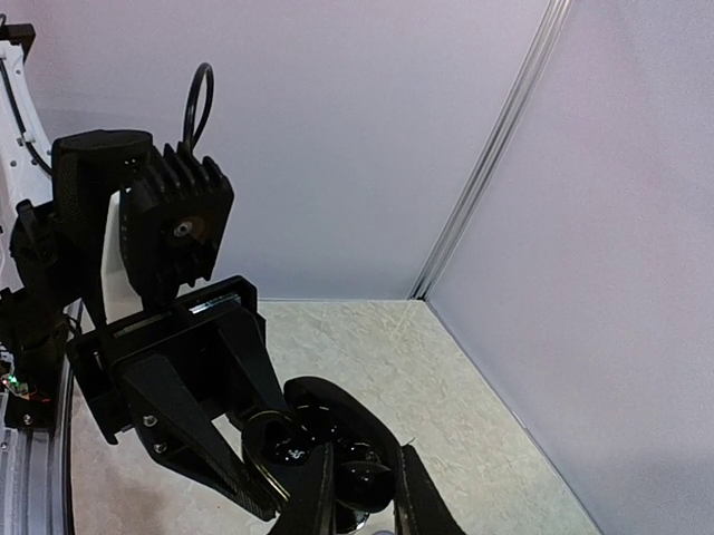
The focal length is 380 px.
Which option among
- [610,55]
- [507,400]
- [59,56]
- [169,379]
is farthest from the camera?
[507,400]

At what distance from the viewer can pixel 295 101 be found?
0.54 metres

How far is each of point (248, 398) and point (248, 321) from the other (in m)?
0.04

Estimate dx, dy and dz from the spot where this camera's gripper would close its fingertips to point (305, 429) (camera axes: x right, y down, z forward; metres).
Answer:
(-0.019, 0.002, 0.025)

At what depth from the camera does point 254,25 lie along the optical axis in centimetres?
44.3

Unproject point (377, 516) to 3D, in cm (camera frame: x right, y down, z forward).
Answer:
(2.4, 31.1, 40.1)

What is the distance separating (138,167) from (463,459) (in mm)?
566

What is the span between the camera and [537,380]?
0.63 m

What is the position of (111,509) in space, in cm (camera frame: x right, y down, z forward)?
(-26.1, 25.8, 28.4)

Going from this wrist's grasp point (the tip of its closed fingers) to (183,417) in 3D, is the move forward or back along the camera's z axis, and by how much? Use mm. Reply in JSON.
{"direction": "forward", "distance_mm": 29}

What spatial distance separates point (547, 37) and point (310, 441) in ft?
2.69

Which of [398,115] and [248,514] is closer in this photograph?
[248,514]

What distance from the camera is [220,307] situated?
170 millimetres

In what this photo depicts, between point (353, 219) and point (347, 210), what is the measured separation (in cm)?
2.4

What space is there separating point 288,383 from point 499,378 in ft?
2.26

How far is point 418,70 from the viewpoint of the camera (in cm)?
58.8

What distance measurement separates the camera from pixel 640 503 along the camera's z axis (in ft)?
1.35

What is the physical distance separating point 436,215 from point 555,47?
450mm

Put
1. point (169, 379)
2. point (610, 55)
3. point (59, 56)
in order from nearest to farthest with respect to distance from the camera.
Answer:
1. point (169, 379)
2. point (59, 56)
3. point (610, 55)

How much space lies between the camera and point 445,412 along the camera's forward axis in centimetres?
59.7

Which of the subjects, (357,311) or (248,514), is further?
(357,311)

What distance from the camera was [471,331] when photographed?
2.573ft

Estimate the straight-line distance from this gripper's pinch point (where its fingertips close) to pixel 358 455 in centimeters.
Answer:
0.9

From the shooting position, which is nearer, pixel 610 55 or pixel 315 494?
pixel 315 494

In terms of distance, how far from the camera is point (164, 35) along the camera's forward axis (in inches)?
15.73

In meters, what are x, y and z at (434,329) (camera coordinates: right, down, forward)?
(0.162, 0.135, 0.794)

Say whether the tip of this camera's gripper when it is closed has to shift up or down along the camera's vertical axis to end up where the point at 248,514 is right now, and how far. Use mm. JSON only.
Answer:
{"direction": "down", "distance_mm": 225}
